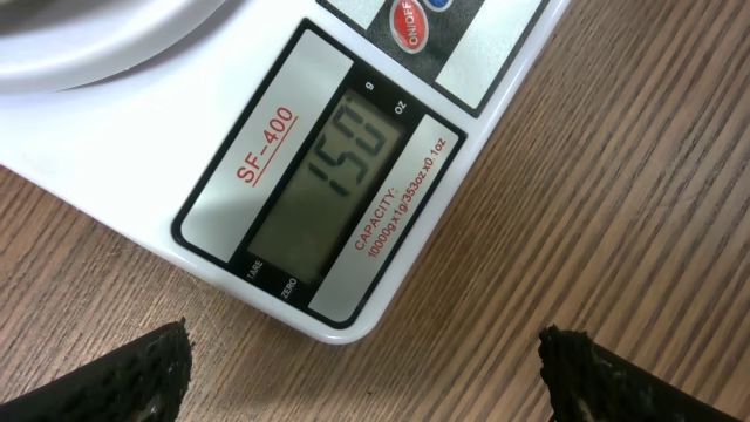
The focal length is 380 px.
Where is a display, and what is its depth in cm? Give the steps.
Location: (300, 233)
Edges: (281, 268), (379, 109)
Size in pixels = sqrt((379 - 281)^2 + (268 - 109)^2) = 187 px
Real size ≈ 5.1 cm
Depth = focal length * real size / size in pixels = 380 * 5.1 / 187 = 10.4 cm
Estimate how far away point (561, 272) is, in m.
0.132
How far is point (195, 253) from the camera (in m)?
0.099
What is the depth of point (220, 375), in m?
0.122
